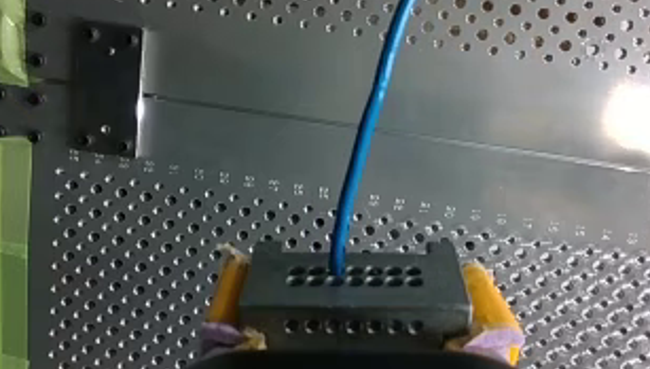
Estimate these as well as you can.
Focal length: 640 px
How far is the point at x=536, y=253 from me, looking through this camera?
~49.2 centimeters.
How far is the point at x=380, y=43 from me, looking through this camera?
~47.1 centimeters.
How far is the point at x=617, y=136 from me, looking through this camera?
~46.7 centimeters.
How far is the point at x=242, y=196 from me, looking through this camera?
~50.6 centimeters.
How far is the point at x=308, y=7 from me, looking through this camera?
~47.0 centimeters.
How far is the point at x=464, y=145 from me, looking through this camera?
~48.0 centimeters.
Let me know the depth of the point at x=593, y=43.
~45.4 centimeters.
distance the point at x=464, y=145 and the point at x=536, y=253
~10.3 centimeters.
